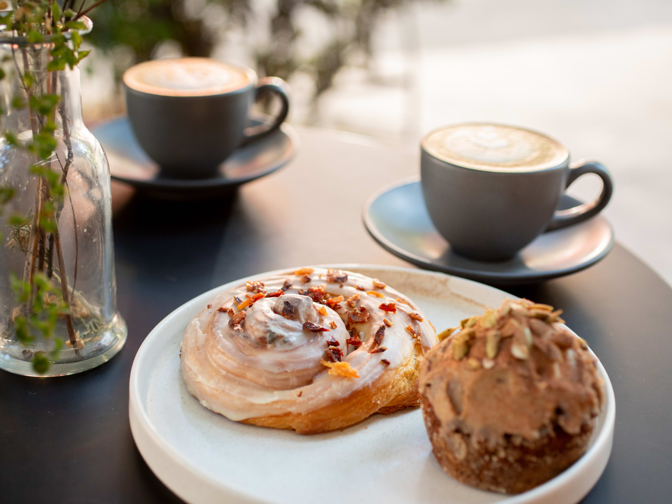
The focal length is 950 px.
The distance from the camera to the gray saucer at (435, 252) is 57.8 centimeters.
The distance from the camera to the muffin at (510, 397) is 38.1 centimeters.
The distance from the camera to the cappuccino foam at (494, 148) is 56.9 centimeters.
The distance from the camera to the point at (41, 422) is 43.1 centimeters.
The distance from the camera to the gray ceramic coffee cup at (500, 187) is 53.8 centimeters.
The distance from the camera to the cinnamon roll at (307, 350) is 43.1 centimeters.
